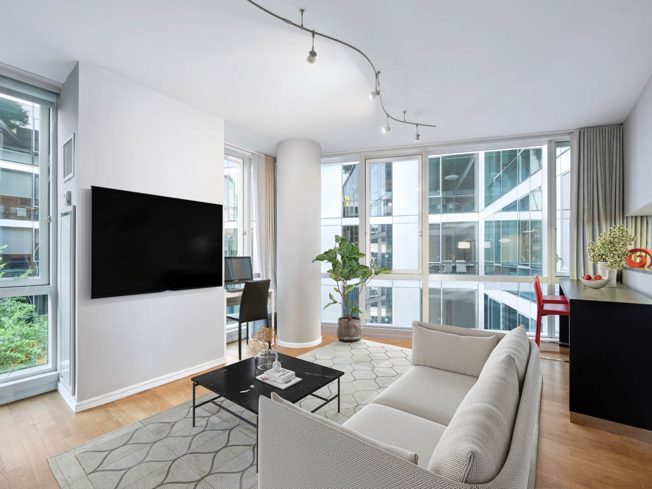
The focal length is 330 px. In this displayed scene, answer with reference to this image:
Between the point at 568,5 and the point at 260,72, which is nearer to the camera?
the point at 568,5

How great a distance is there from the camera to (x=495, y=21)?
2.08 m

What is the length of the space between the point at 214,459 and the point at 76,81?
2.94 meters

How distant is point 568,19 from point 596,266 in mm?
2933

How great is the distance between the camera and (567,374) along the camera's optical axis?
129 inches

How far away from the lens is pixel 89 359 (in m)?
2.64

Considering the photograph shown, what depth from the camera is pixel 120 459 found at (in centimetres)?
201

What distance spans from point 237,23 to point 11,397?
133 inches

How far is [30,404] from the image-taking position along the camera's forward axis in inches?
108

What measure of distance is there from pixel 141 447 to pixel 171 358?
111 cm

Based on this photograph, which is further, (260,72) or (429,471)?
(260,72)

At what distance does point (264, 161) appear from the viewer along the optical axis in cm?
499

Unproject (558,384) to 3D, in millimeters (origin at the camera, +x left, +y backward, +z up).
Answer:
(-2179, -3043, -1310)

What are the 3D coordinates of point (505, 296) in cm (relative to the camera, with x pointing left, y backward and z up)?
(-243, -441, -70)

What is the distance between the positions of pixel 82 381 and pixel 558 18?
4.20 m

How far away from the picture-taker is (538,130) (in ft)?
13.1

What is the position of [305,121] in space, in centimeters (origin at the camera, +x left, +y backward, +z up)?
(23, -381, 141)

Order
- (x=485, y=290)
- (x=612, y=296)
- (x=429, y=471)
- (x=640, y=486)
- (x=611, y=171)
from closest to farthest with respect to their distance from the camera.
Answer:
(x=429, y=471) < (x=640, y=486) < (x=612, y=296) < (x=611, y=171) < (x=485, y=290)

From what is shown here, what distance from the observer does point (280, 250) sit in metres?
4.52

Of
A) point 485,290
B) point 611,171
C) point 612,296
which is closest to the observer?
point 612,296

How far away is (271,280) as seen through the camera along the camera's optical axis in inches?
197

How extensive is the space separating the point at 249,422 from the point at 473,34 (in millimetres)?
2869

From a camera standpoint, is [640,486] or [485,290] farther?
[485,290]
